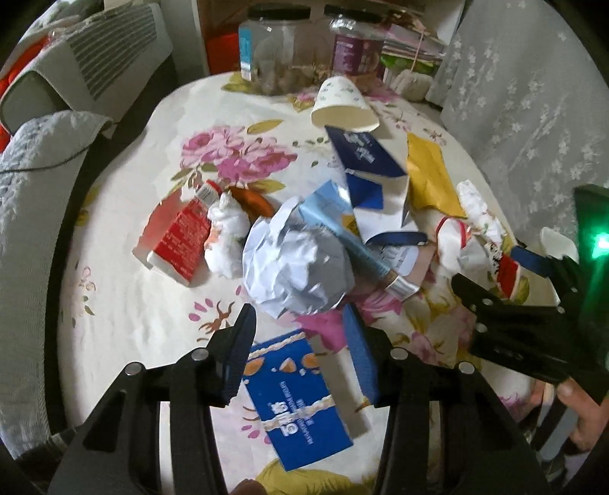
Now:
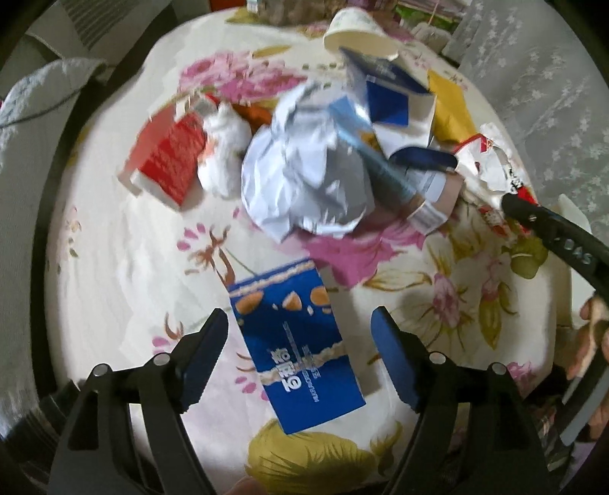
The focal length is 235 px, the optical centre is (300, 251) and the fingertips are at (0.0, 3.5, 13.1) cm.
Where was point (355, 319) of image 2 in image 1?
[341, 376]
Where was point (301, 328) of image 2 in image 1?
[295, 385]
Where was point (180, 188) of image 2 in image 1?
[190, 267]
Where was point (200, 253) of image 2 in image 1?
[208, 324]
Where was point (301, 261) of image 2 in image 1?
[294, 332]
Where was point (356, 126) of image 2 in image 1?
[338, 210]
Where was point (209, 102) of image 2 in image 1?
[211, 190]
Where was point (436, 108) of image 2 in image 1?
[412, 179]
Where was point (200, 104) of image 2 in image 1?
[204, 191]
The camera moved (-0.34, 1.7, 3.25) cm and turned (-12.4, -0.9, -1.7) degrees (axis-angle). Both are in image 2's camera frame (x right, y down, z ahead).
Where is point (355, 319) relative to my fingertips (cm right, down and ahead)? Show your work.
In image 1: (341, 376)
Lens distortion: too large to triangulate
Estimated depth ≈ 14.9 cm
Right of the camera ≈ 3.7 cm
Down from the camera ≈ 4.5 cm
From the fingertips = (right, down, depth) - fingertips = (3.7, 4.5, 14.9) - (0.0, 3.5, 13.1) = (3.7, 1.0, 1.8) cm
Between the fingers? maybe
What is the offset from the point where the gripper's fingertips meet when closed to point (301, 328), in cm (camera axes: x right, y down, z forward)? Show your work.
In image 1: (295, 385)
Lens distortion: too large to triangulate
Estimated depth ≈ 12.7 cm
Right of the camera = (x - centre x) · depth / focal length = (301 - 300) · 12.7 / 235 = 0.1 cm
Down from the camera = (y - centre y) · depth / focal length = (328 - 251) · 12.7 / 235 = 4.2 cm
From the fingertips = (right, down, depth) - fingertips = (0.1, 4.2, 12.7) - (0.0, 3.5, 13.1) = (0.1, 0.7, -0.4) cm
Between the fingers? yes
